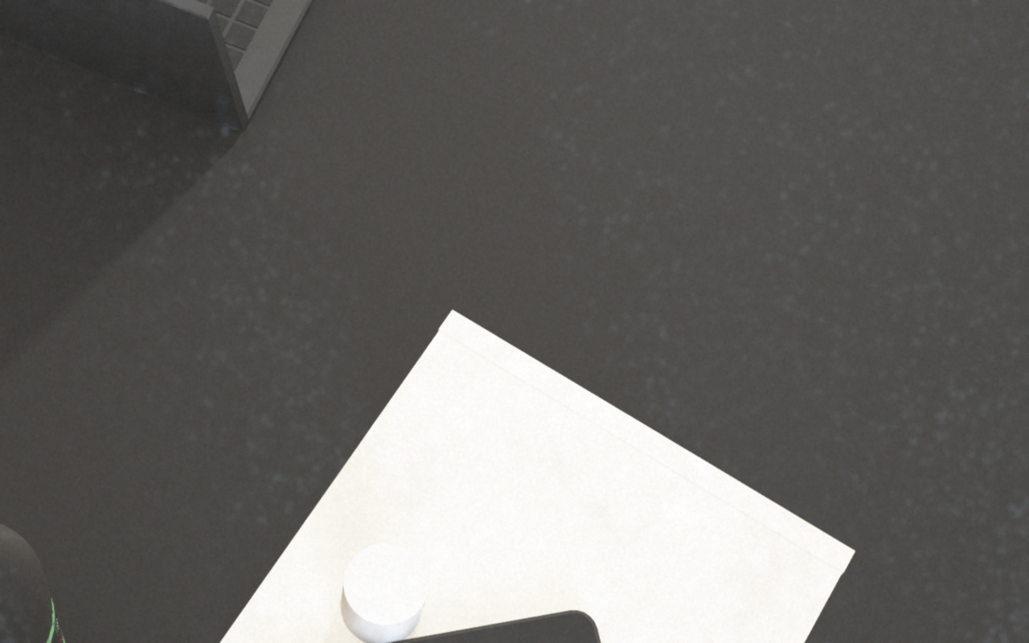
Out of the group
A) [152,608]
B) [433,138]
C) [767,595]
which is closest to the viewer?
[767,595]

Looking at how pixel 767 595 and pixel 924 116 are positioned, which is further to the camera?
pixel 924 116

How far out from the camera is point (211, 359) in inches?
45.43

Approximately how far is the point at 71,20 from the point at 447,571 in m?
0.472

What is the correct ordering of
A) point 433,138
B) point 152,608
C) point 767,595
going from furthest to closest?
point 433,138 > point 152,608 > point 767,595

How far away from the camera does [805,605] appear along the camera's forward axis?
0.852 metres

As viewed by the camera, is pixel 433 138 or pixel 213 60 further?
pixel 433 138

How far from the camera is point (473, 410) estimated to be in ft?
2.864

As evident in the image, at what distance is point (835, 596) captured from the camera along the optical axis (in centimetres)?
113.9

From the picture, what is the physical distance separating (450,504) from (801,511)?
370mm

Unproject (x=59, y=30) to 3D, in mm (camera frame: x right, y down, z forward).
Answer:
(-276, -177, 1161)

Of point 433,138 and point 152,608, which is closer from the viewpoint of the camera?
point 152,608

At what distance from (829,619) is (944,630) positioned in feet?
0.231

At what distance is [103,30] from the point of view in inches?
44.39

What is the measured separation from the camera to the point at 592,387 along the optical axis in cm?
117.8

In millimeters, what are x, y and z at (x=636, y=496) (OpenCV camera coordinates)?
(55, 79, 865)

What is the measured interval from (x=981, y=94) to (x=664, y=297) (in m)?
0.283

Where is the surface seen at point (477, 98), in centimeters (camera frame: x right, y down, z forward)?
(-2.4, -14.6, 125.8)

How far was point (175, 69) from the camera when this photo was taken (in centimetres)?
114.5

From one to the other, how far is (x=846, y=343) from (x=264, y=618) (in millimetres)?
519

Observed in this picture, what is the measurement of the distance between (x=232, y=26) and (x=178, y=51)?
0.460 feet

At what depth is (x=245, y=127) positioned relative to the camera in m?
1.223

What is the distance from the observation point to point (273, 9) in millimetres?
1253
